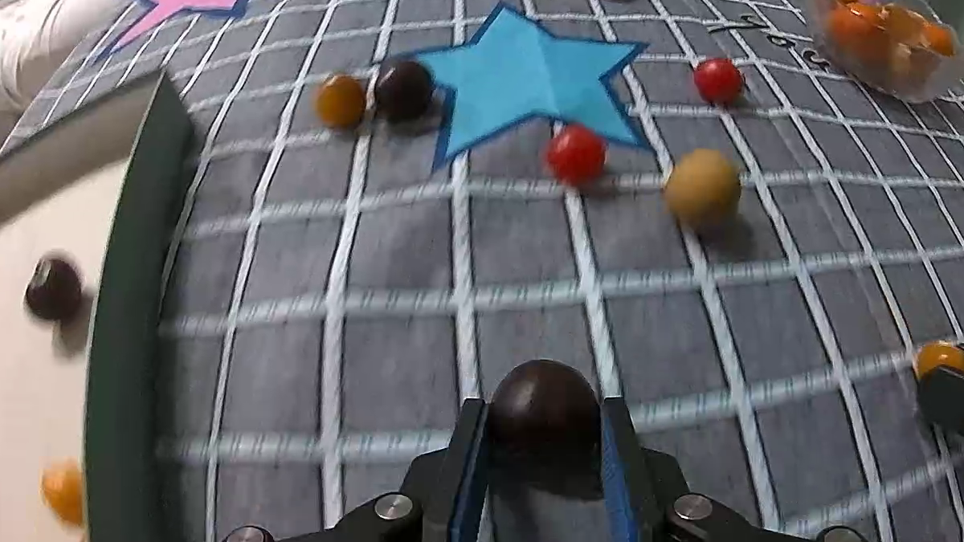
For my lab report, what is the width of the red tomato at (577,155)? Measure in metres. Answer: 0.021
